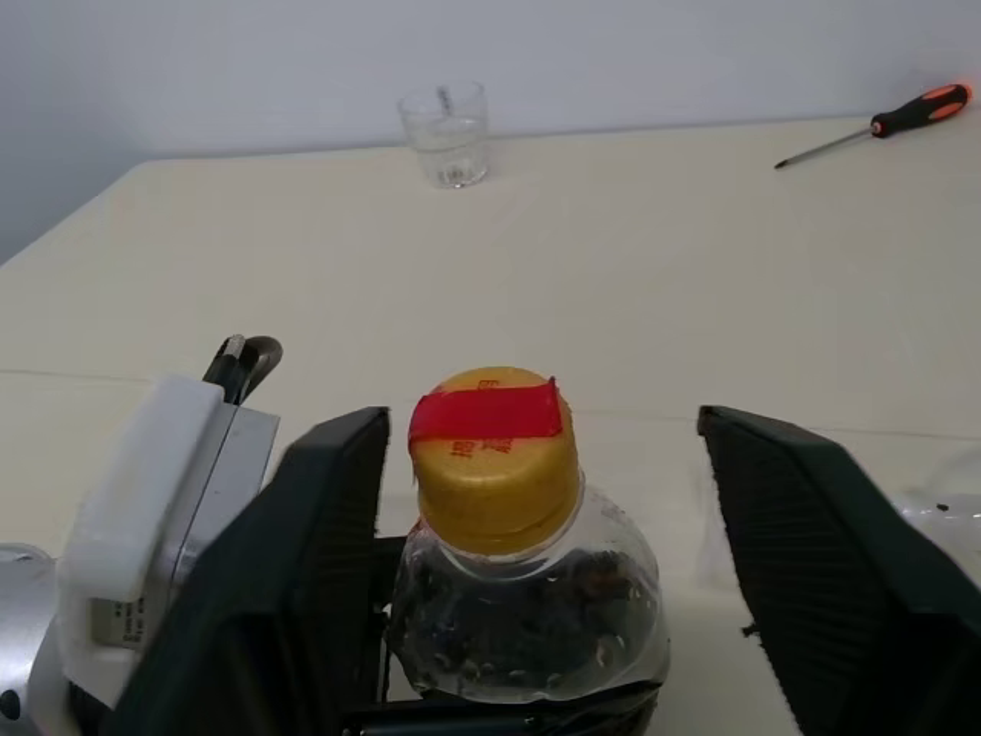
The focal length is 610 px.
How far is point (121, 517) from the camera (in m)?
0.100
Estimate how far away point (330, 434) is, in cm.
8.3
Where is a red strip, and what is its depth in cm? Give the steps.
Position in the image: (485, 413)
Edge pixels: (411, 424), (558, 407)
Span in the image = sqrt((558 - 411)^2 + (424 - 407)^2) = 148 px
Physical span: about 2.5 cm
Depth = focal length * physical span / span in the image = 610 * 2.5 / 148 = 10.3 cm
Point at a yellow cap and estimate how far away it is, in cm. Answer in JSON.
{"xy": [495, 497], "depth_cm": 9.4}
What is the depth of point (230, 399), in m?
0.129
